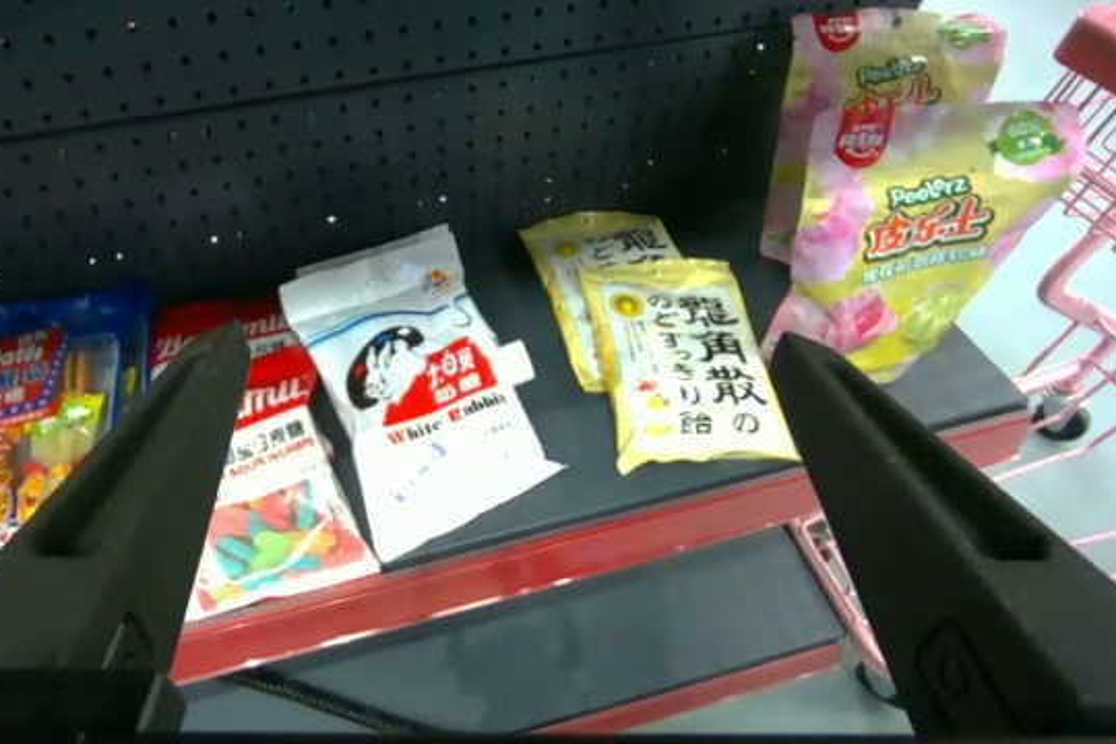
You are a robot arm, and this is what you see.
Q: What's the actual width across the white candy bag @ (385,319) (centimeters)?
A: Around 12.4 centimeters, I'd say.
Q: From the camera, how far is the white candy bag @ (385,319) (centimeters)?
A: The camera is 50.0 centimeters from the white candy bag @ (385,319).
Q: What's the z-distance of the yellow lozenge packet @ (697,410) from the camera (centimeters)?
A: Somewhere near 48.6 centimeters.
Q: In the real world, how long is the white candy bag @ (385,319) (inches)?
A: Around 8.3 inches, longest side.
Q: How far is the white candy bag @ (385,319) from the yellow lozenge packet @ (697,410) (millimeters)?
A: Somewhere around 236 millimeters.
